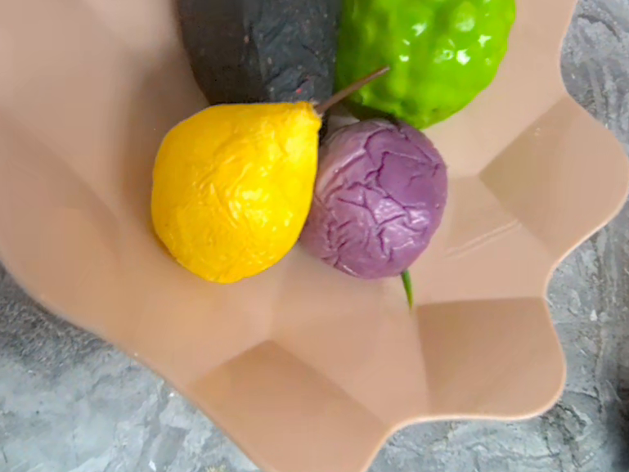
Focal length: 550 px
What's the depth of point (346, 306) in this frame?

approx. 21.5cm

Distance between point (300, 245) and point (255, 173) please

approx. 7.0cm

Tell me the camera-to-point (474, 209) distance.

approx. 25.0cm

